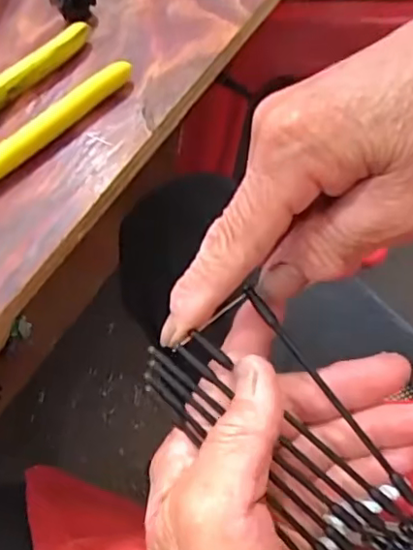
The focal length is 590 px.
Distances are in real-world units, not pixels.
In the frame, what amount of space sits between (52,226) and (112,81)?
8.6 cm

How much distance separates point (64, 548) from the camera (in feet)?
1.412

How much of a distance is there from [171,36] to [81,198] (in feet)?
0.372

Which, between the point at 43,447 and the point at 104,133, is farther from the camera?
the point at 43,447

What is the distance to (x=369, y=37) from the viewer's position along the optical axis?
76.6 centimetres

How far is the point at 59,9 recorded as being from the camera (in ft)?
1.172

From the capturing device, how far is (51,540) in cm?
43.5

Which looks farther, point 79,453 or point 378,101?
point 79,453

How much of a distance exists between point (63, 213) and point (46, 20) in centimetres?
12.6

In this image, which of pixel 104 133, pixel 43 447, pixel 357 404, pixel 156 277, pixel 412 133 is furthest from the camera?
pixel 43 447

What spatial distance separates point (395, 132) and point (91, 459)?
840 millimetres

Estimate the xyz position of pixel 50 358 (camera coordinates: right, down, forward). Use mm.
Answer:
(-283, 152, 1037)

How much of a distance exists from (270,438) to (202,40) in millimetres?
251

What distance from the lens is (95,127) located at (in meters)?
0.338

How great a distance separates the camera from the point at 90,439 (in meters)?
0.943

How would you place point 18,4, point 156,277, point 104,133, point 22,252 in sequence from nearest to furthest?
point 22,252 → point 104,133 → point 18,4 → point 156,277

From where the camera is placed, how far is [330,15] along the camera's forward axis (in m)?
0.737

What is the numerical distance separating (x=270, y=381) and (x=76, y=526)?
0.326 m

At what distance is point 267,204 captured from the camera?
0.207 metres

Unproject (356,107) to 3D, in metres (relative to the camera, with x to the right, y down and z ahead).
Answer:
(0.045, -0.050, 0.199)

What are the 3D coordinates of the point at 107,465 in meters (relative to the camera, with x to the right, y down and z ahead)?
(-0.163, 0.313, 0.922)

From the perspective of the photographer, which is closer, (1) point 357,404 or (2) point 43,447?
(1) point 357,404

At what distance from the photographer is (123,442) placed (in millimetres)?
941
